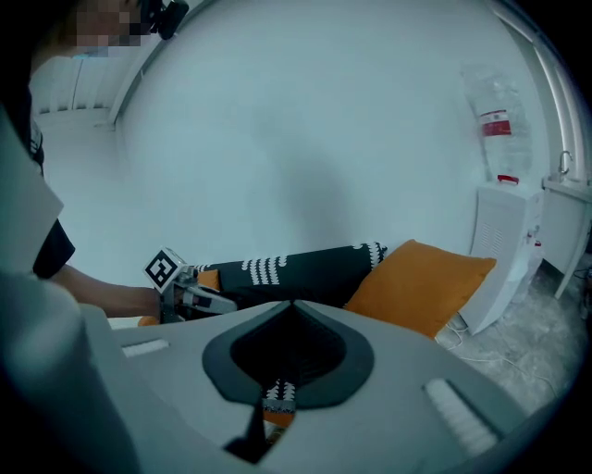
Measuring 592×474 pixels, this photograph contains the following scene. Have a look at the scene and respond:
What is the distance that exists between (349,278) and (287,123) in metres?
0.771

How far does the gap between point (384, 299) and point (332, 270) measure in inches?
11.69

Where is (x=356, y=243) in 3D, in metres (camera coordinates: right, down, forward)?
(0.312, 0.048, 0.655)

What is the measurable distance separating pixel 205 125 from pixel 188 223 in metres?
0.695

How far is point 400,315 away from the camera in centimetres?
29.7

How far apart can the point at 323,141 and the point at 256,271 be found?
2.532ft

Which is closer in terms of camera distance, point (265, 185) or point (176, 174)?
point (265, 185)

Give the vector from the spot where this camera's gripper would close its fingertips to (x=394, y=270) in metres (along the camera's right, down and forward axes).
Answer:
(0.383, 0.083, 0.339)

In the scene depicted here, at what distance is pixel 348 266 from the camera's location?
63.5 cm

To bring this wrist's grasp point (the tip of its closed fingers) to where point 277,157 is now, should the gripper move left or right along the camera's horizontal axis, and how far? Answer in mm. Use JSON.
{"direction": "left", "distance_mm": 69}

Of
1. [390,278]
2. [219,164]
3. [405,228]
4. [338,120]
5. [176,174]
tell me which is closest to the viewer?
[390,278]

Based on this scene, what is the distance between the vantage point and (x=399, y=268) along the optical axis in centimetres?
43.6

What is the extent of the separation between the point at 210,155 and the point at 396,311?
3.552 feet

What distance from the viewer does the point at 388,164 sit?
1.602 ft

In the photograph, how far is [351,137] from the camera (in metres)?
0.491

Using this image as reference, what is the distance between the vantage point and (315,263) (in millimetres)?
697

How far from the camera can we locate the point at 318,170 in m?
0.579

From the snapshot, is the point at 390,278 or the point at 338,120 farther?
the point at 338,120

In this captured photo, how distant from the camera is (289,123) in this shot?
528mm

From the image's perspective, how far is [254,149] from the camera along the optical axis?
0.608 meters

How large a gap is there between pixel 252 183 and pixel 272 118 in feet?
1.093

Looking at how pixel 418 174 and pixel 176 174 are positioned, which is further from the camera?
pixel 176 174

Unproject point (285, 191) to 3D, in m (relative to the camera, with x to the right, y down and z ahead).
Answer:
(-0.039, -0.206, 0.651)

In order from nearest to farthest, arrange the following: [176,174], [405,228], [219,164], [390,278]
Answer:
1. [390,278]
2. [405,228]
3. [219,164]
4. [176,174]

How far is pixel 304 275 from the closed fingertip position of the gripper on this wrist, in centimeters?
63.0

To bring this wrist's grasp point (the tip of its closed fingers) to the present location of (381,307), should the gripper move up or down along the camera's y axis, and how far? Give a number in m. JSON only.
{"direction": "down", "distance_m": 0.181}

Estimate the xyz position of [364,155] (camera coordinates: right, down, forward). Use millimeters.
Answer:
(299, -328, 505)
